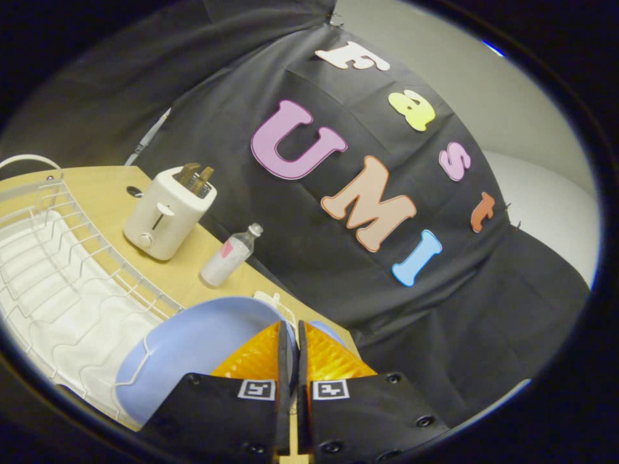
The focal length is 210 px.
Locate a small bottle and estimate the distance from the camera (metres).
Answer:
(230,254), 0.393 metres

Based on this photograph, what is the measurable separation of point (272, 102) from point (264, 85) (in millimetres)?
102

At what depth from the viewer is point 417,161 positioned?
757 millimetres

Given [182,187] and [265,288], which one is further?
[265,288]

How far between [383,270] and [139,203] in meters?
0.865

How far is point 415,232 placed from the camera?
32.49 inches

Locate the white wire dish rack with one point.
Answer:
[66,283]

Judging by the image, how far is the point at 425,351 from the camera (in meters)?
0.767

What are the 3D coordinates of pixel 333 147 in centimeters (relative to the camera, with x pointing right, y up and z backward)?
(8.8, 34.5, -69.7)

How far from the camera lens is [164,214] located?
0.961 feet

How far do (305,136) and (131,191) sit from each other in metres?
0.605

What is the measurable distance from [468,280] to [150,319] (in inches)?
51.46

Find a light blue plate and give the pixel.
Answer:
(188, 351)

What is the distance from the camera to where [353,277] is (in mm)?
825

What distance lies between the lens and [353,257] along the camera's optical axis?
804 mm

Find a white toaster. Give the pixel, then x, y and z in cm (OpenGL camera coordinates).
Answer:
[169,212], at (-23.4, 4.0, -29.7)

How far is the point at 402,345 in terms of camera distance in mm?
869

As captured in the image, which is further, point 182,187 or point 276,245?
point 276,245

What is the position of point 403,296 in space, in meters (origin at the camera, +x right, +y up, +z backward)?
(0.440, -0.333, -0.869)

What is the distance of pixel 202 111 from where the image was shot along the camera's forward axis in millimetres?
575

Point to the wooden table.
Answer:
(104, 187)

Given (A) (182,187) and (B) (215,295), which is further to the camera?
(B) (215,295)
